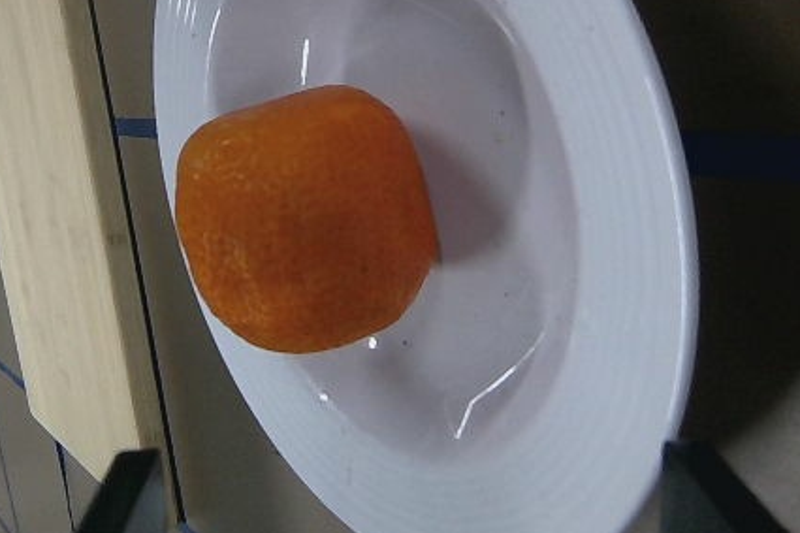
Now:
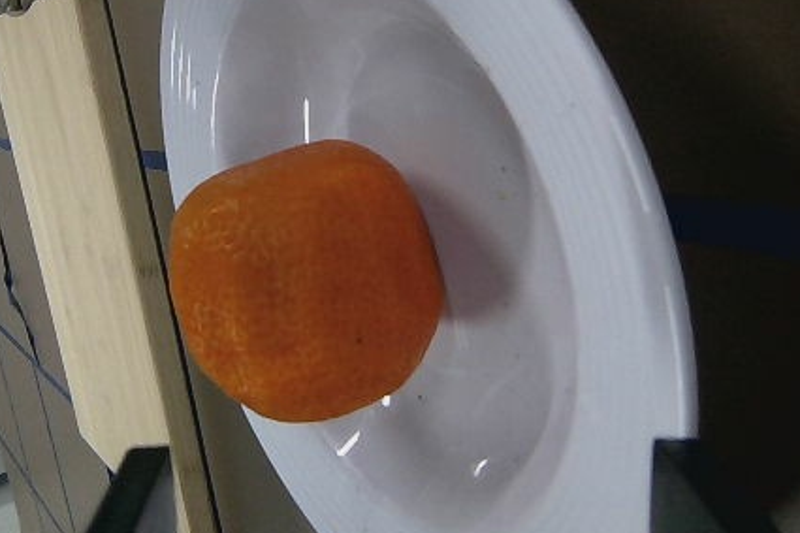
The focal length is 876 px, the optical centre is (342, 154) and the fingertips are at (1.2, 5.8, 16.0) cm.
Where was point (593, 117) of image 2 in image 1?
[612, 40]
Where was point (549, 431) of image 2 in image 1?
[539, 360]
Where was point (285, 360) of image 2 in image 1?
[291, 287]
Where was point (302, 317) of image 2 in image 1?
[310, 245]
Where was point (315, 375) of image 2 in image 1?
[319, 303]
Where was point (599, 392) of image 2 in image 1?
[600, 303]
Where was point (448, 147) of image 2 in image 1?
[447, 93]
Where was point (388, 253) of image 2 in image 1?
[392, 187]
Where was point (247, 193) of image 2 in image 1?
[259, 126]
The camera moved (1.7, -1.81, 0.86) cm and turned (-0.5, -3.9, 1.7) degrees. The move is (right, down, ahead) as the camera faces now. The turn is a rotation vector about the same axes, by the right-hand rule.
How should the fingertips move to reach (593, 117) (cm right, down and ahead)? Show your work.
Same point in image 1: (612, 40)
Lens distortion: small
With the camera's turn undone = (612, 40) rotated by (0.5, 3.9, -1.7) degrees = (675, 20)
Shift in y = 20 - 117 = -97 px
Pixels from centre = 20 - 154 = -134 px
Depth = (focal length * move down - pixels from centre * move ahead) / shift = (876 * (-1.81) - (-134) * 0.86) / (-97) = (-1585.56 - (-115.24)) / (-97) = -1470.32 / (-97) = 15.2 cm
Right of the camera = (x - centre x) * depth / focal length = (593 - 342) * 15.2 / 876 = 4.4 cm
Down from the camera = (y - centre y) * depth / focal length = (117 - 154) * 15.2 / 876 = -0.6 cm
From the fingertips = (right, down, depth) - fingertips = (4.4, -0.6, 15.2) - (1.2, 5.8, 16.0) = (3.2, -6.4, -0.8) cm
Between the fingers? no
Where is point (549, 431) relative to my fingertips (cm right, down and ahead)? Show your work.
Same point in image 1: (539, 360)
Lens distortion: small
With the camera's turn undone = (539, 360) rotated by (0.5, 3.9, -1.7) degrees = (608, 349)
Shift in y = 349 - 431 = -82 px
Pixels from centre = 349 - 154 = 195 px
Depth = (focal length * move down - pixels from centre * move ahead) / shift = (876 * (-1.81) - 195 * 0.86) / (-82) = (-1585.56 - 167.7) / (-82) = -1753.26 / (-82) = 21.4 cm
Right of the camera = (x - centre x) * depth / focal length = (549 - 342) * 21.4 / 876 = 5.1 cm
Down from the camera = (y - centre y) * depth / focal length = (431 - 154) * 21.4 / 876 = 6.8 cm
From the fingertips = (right, down, depth) - fingertips = (5.1, 6.8, 21.4) - (1.2, 5.8, 16.0) = (3.9, 1.0, 5.4) cm
Between the fingers? no
